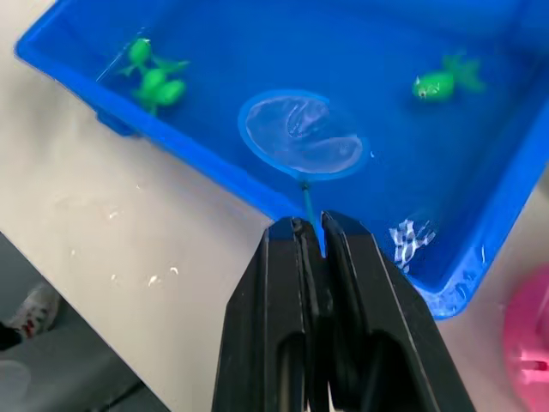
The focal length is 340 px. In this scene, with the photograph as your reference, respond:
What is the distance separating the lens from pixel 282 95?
0.705ft

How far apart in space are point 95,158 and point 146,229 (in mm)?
86

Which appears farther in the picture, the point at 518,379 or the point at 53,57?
the point at 53,57

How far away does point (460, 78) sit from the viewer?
204 millimetres

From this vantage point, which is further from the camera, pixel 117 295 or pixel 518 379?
pixel 117 295

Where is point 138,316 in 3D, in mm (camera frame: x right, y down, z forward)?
(-93, 77, 229)

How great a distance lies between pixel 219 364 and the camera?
0.06 metres

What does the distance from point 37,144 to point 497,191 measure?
35.7 centimetres

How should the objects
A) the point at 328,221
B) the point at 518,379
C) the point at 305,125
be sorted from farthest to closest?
the point at 305,125 > the point at 518,379 > the point at 328,221

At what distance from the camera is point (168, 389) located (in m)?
0.21

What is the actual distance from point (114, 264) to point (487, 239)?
0.773ft

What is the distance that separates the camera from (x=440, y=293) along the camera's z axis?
0.12m

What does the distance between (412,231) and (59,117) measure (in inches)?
12.32

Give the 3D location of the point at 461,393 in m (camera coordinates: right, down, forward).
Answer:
(0.030, 0.030, 0.053)

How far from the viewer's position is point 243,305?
63 mm

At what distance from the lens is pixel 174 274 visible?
9.13 inches

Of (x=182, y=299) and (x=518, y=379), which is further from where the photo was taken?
(x=182, y=299)

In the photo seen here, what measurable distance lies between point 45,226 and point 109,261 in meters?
0.08

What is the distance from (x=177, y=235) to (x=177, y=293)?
0.133 feet

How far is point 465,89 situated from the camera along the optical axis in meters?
0.20

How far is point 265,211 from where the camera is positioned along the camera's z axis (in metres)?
0.14

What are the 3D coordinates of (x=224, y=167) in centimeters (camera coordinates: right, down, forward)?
(-2.3, -1.7, 15.6)

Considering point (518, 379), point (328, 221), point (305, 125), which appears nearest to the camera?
point (328, 221)
